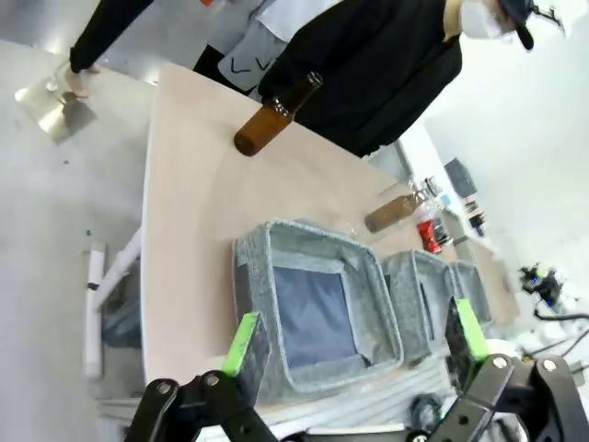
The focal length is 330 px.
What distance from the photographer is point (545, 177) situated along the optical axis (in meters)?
2.624

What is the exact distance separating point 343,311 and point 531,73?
3.414 m

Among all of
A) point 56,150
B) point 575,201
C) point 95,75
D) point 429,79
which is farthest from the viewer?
point 575,201

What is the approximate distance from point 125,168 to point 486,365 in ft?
4.951

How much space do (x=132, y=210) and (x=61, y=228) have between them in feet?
1.059

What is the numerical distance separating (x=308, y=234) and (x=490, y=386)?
1.370ft

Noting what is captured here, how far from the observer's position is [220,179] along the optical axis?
52.4cm

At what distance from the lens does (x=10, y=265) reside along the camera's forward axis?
0.816m

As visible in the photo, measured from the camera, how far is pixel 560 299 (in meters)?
0.896

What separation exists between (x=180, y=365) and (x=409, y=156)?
1.269 meters

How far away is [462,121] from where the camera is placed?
9.943 feet

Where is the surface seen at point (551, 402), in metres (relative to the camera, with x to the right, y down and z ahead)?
(0.074, 0.051, 0.065)

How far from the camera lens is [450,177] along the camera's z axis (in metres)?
2.064

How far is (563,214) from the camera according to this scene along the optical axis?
2.465 metres

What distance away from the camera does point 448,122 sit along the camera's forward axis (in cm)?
311.1

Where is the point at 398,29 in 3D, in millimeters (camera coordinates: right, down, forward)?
(254, -478, 689)

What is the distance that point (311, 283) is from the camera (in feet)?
1.807

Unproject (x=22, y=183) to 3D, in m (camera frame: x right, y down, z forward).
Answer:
(-1.028, -0.160, 0.949)

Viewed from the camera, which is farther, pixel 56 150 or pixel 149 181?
pixel 56 150

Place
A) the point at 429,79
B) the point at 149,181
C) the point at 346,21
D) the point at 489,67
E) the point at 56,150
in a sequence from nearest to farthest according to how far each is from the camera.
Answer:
the point at 149,181 < the point at 346,21 < the point at 429,79 < the point at 56,150 < the point at 489,67

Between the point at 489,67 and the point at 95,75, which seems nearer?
the point at 95,75

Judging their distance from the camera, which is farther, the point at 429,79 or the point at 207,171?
the point at 429,79

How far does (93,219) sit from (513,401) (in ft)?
4.432
